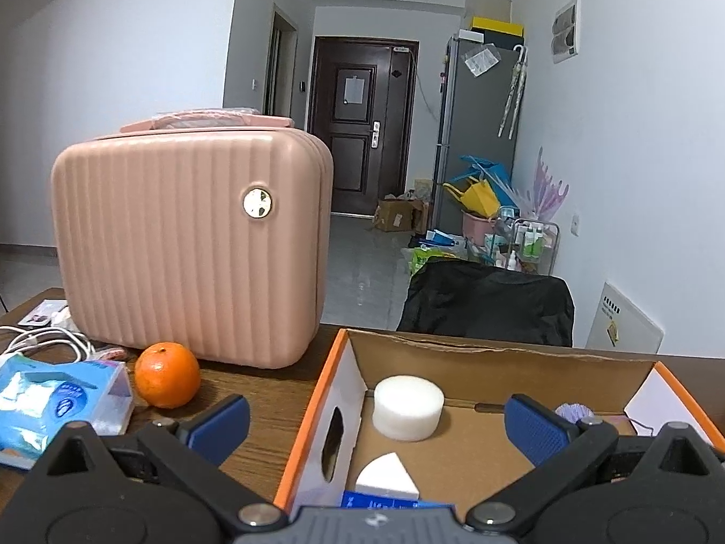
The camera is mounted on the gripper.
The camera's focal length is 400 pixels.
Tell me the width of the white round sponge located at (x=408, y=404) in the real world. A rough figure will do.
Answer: 2 inches
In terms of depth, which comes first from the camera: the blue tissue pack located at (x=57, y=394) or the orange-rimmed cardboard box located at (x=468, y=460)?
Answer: The blue tissue pack is closest.
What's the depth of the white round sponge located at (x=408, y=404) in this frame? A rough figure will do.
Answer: Maybe 13 inches.
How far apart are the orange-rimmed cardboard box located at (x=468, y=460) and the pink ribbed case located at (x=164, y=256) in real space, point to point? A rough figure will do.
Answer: My estimate is 13 inches.
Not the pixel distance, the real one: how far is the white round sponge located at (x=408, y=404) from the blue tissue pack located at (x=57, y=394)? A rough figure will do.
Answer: approx 11 inches
